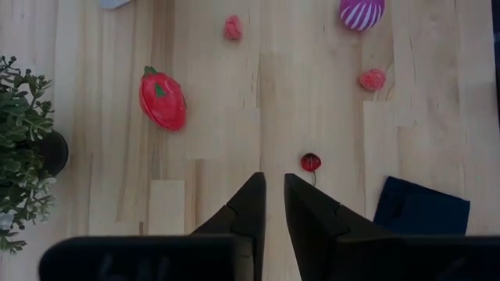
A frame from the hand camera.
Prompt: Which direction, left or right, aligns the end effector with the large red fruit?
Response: left

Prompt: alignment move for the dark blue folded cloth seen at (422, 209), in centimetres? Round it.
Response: right by 21 cm, then down by 13 cm

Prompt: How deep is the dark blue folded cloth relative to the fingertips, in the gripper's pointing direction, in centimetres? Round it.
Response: 17 cm

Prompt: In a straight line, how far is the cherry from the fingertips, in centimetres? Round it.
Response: 21 cm

